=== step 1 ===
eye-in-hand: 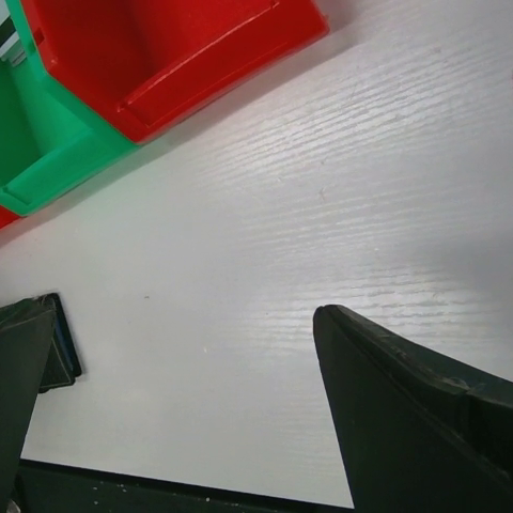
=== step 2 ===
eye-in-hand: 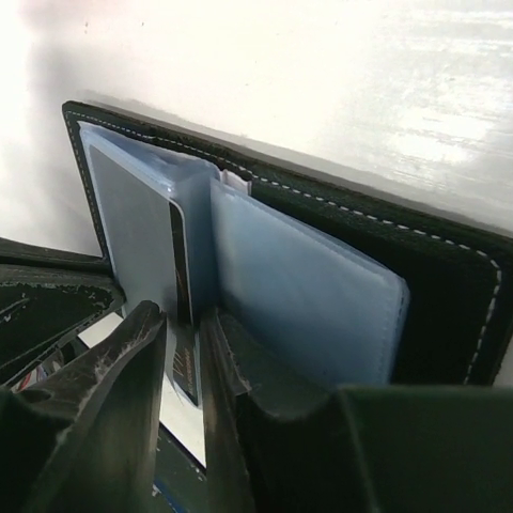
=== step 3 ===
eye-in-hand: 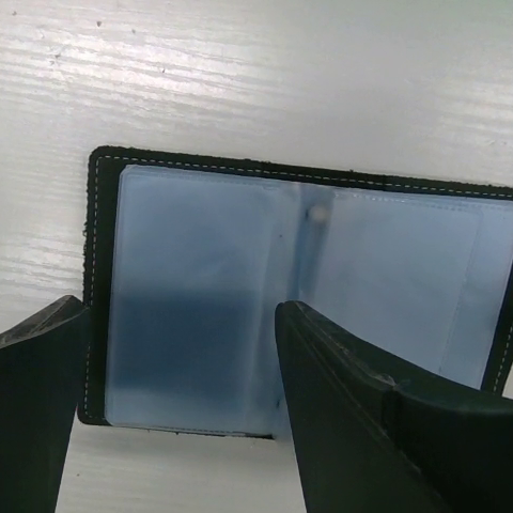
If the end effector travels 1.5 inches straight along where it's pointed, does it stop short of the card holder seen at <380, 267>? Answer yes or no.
No
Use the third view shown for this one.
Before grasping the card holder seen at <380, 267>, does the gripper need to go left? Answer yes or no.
No
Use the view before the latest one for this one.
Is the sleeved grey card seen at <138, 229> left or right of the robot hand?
Left
